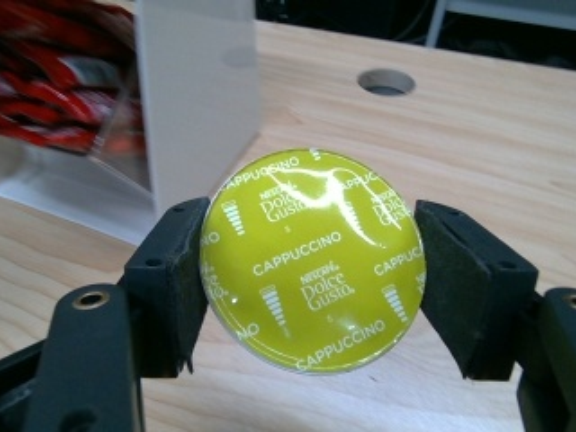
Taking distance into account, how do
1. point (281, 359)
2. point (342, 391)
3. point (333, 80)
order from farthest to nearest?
point (333, 80), point (342, 391), point (281, 359)

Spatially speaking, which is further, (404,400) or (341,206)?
(404,400)

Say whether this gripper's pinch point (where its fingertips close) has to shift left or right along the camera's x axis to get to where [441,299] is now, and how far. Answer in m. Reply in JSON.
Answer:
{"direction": "right", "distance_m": 0.026}

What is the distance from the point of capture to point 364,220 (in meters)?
0.08

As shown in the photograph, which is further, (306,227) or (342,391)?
(342,391)

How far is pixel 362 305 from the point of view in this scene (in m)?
0.08

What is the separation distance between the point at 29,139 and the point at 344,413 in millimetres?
161

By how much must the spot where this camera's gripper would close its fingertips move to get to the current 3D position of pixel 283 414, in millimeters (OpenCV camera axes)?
(-8, 74, 45)

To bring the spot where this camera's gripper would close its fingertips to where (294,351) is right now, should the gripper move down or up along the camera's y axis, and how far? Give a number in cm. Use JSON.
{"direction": "down", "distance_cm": 2.0}

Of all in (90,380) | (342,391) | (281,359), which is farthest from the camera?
(342,391)

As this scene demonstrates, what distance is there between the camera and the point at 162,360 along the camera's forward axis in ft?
0.24

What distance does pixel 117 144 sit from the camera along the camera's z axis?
16.6 centimetres

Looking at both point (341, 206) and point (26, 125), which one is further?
point (26, 125)

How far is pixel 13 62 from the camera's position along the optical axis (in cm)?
14.9

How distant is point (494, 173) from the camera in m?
0.26

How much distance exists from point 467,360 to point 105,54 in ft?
0.58

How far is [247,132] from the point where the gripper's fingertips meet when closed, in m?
0.17

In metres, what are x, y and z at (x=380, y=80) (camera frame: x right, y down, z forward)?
(0.086, -0.126, 0.362)

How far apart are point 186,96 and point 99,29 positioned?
0.05 metres

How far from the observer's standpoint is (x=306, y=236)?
78 millimetres

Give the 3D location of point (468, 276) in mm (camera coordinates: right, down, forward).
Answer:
(34, 11, 74)

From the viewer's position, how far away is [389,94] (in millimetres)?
333

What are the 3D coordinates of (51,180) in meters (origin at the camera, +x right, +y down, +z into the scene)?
(-0.154, -0.023, 0.251)

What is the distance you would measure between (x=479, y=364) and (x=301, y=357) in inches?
1.31

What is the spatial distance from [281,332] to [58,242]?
0.635 feet

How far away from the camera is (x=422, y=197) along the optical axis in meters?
0.24

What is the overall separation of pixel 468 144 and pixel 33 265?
287 mm
